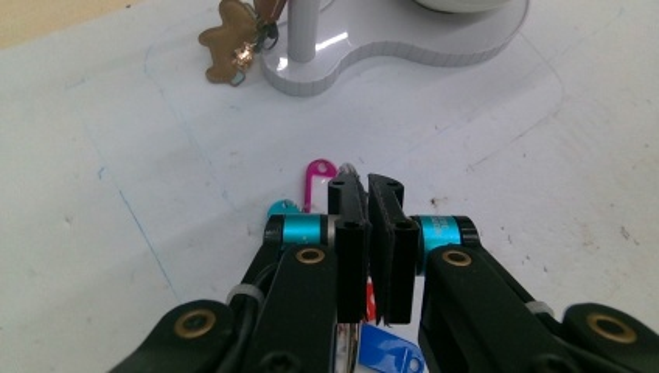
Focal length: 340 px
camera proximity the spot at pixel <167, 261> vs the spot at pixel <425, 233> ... the spot at pixel <425, 233>
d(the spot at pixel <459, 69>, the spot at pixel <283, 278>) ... 26.3 cm
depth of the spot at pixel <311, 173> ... 22.6 cm
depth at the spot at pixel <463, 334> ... 5.7 cm
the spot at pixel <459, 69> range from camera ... 27.2 cm
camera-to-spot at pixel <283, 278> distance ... 6.4 cm
